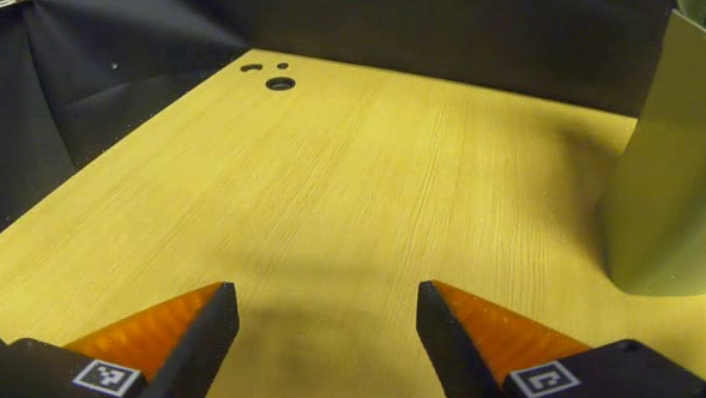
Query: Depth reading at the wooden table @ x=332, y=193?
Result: About 45.0 centimeters.
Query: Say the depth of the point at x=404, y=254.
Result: About 38.9 centimeters.
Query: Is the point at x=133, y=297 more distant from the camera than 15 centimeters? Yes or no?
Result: Yes.
